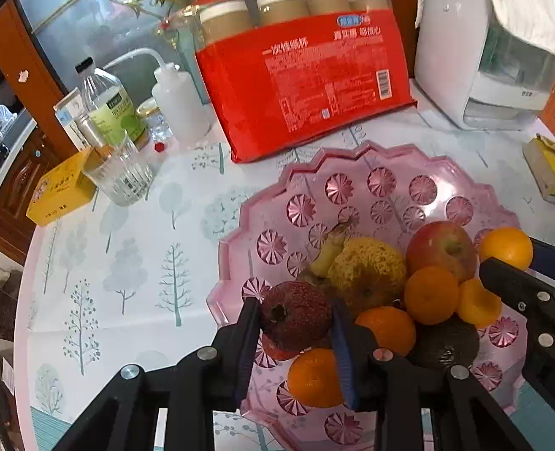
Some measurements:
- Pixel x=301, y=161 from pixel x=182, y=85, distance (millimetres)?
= 198
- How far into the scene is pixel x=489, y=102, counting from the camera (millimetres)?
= 243
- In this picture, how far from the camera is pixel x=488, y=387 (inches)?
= 4.6
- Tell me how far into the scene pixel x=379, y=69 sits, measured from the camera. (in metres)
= 0.280
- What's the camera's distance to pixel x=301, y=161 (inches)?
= 12.7
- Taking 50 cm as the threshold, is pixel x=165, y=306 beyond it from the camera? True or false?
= False.
